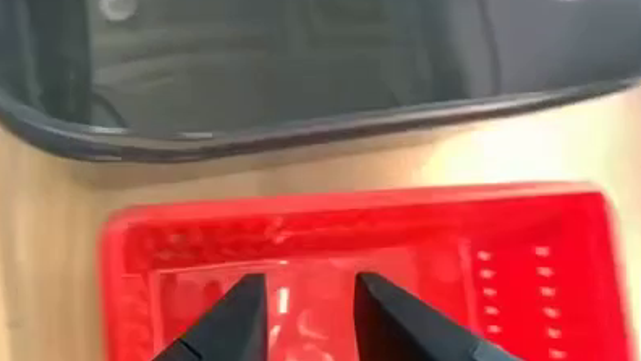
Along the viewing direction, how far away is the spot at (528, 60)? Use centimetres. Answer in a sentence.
The distance between the lens and the spot at (528, 60) is 20.6 cm.
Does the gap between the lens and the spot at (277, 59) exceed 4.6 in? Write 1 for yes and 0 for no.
1
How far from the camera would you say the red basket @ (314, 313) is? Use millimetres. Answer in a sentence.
The red basket @ (314, 313) has a depth from the camera of 217 mm.
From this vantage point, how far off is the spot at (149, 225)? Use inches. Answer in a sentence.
The distance between the lens and the spot at (149, 225) is 4.8 in.
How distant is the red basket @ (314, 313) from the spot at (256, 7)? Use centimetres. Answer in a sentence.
In the real scene, the spot at (256, 7) and the red basket @ (314, 313) are separated by 14.1 cm, point to point.
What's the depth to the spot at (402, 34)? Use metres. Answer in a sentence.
The z-distance from the camera to the spot at (402, 34) is 0.267 m.
